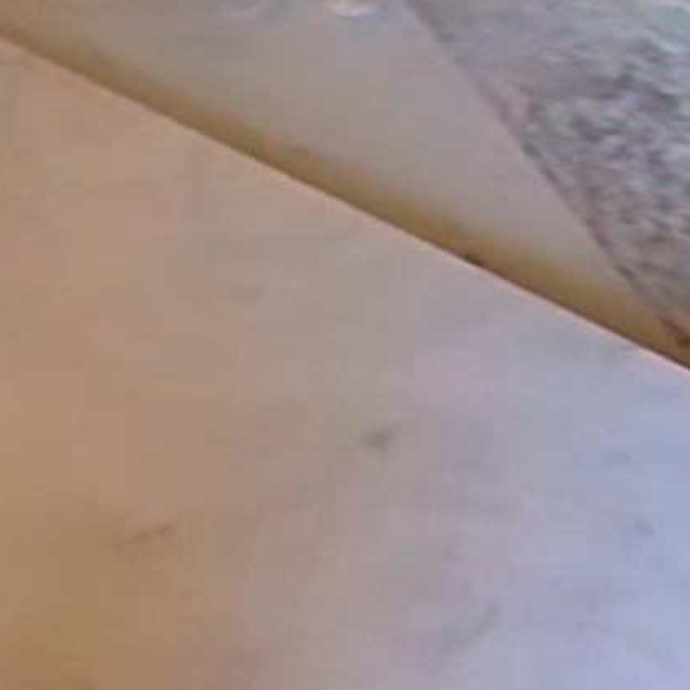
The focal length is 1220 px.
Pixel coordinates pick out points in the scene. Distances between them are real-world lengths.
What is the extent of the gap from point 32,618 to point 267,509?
0.331ft

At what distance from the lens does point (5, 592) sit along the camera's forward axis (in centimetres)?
46.6

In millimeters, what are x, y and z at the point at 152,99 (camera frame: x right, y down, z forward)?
(-81, -104, 508)

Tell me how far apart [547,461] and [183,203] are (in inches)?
6.89

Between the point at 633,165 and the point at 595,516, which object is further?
the point at 633,165

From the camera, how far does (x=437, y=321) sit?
48.4cm

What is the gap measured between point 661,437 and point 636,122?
0.491 ft

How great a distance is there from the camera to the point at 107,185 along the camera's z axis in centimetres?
49.4

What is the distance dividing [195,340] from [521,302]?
12.8 centimetres

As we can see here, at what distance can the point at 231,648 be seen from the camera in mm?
465

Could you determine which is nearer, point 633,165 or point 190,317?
point 190,317

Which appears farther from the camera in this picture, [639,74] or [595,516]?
[639,74]

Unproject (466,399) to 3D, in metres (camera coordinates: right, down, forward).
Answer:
(0.046, 0.021, 0.480)

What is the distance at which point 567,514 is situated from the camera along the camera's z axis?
0.474 metres

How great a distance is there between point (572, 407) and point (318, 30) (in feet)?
0.631

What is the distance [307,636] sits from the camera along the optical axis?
466mm

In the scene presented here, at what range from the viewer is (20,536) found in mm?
470

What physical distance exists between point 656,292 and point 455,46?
0.136 metres

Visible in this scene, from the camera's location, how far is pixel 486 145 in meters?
0.531

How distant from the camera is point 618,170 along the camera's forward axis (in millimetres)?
547

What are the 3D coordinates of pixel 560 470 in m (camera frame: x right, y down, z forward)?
(0.080, 0.047, 0.476)
